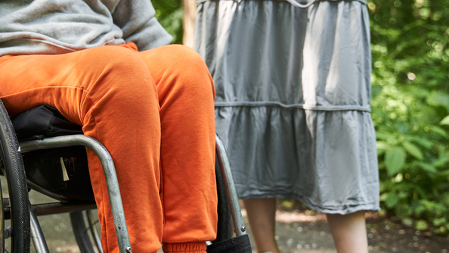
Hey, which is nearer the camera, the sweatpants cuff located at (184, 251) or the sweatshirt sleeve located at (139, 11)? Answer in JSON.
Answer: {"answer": "sweatpants cuff"}
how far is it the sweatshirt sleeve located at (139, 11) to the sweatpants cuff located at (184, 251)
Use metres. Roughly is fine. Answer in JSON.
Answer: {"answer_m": 0.6}
